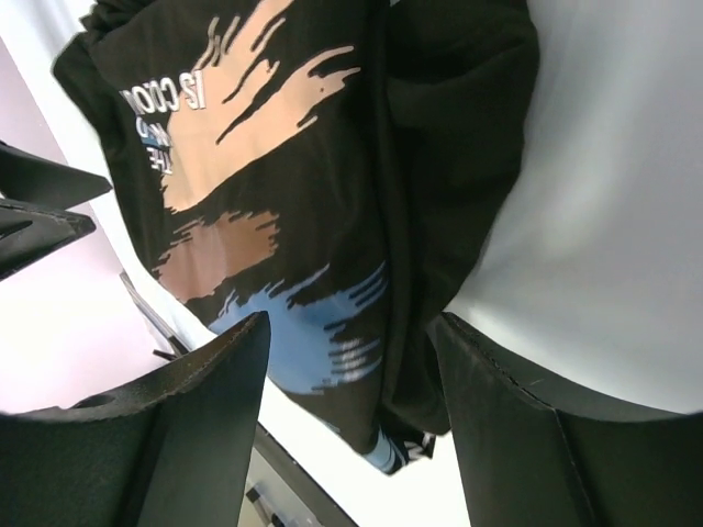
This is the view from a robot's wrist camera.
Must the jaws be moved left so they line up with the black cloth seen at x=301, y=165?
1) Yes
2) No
1)

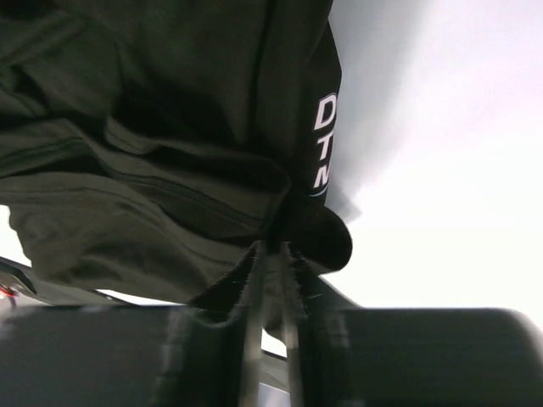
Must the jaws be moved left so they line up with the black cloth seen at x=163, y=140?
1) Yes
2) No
1)

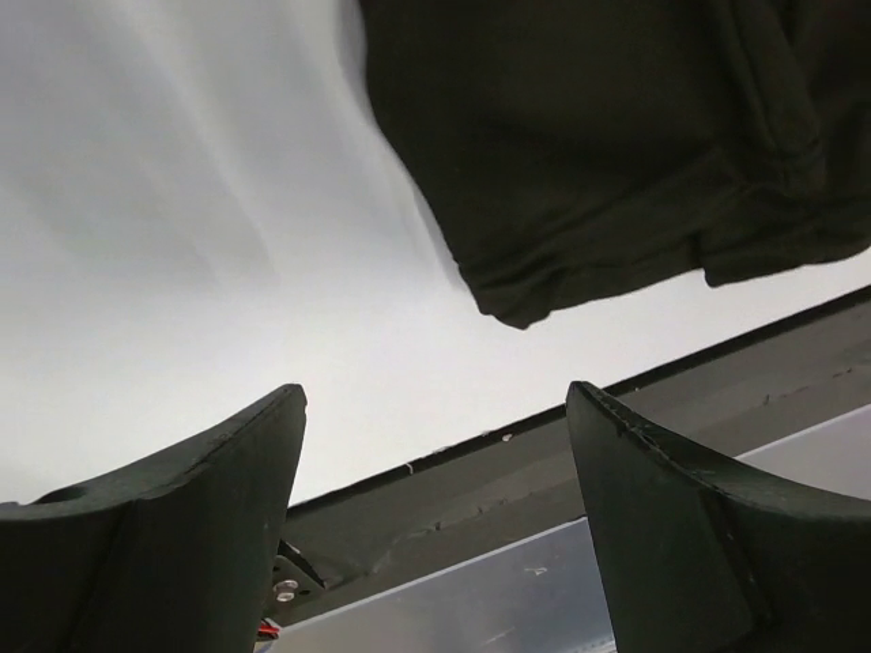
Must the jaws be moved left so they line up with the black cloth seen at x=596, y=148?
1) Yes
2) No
2)

